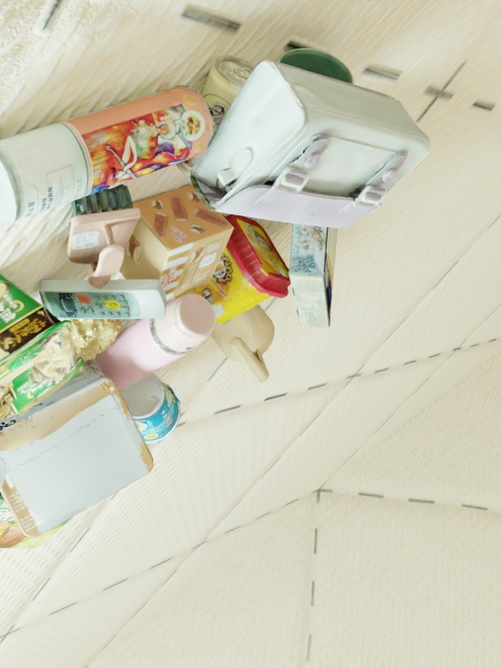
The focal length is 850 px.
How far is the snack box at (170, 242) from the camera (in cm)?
95.2
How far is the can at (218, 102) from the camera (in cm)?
84.6
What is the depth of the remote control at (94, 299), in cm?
92.5
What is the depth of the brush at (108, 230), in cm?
83.4
